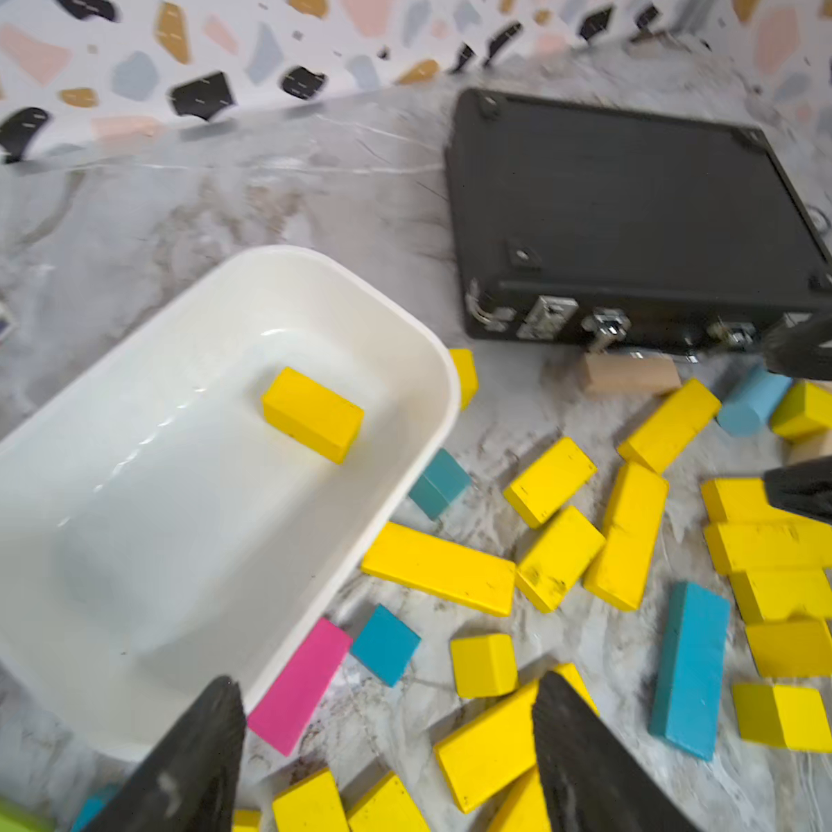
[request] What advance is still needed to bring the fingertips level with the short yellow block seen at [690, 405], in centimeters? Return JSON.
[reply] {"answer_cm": 25.8}
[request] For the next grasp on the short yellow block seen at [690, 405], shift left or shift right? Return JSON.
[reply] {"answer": "right"}
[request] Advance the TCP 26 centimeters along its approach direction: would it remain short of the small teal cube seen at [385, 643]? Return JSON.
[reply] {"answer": false}
